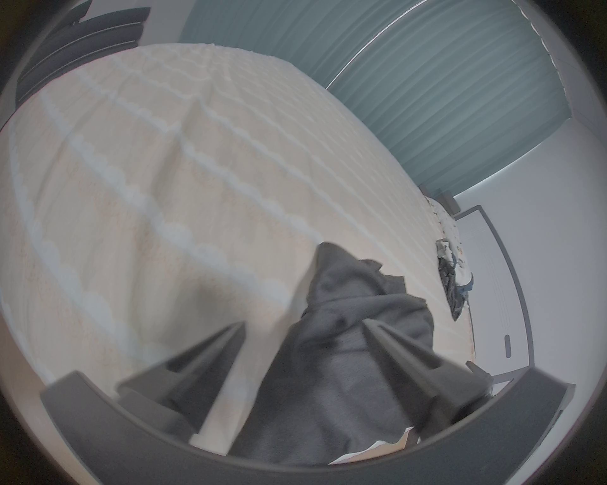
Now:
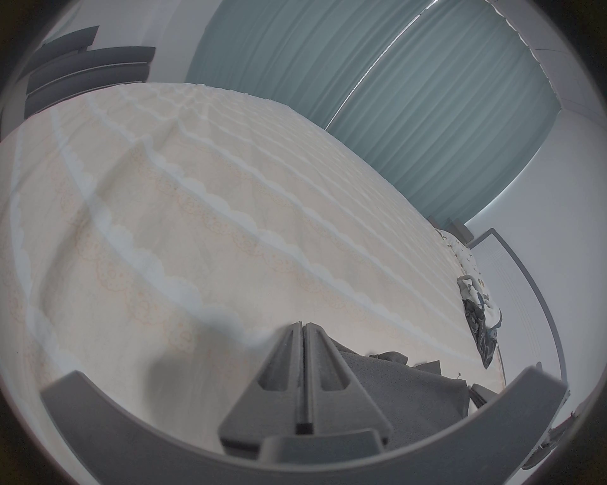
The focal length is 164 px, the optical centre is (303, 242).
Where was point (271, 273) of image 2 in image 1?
[297, 189]
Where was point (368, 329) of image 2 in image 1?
[353, 235]
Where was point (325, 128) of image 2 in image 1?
[327, 87]
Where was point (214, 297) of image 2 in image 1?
[270, 195]
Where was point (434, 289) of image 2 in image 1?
[409, 235]
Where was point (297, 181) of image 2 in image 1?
[306, 137]
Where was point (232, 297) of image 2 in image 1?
[279, 197]
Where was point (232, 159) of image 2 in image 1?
[261, 117]
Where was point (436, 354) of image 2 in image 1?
[405, 276]
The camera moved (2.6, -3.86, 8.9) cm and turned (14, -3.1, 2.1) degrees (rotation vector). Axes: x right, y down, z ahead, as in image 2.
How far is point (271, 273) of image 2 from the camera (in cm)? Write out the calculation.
Match in image 1: (297, 189)
Lens distortion: small
Without the rotation = (297, 189) rotated by (-14, 3.1, -2.1) degrees = (305, 231)
Disparity in y = 231 - 273 = -42 px
Pixels from centre = 231 - 242 = -11 px
Depth = (focal length * move down - pixels from centre * move ahead) / disparity = (164 * (-3.86) - (-11) * 8.9) / (-42) = (-633.04 - (-97.9)) / (-42) = -535.14 / (-42) = 12.7 cm
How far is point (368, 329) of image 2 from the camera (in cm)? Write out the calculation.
Match in image 1: (353, 235)
Lens distortion: too large to triangulate
Estimated depth ~ 13.6 cm
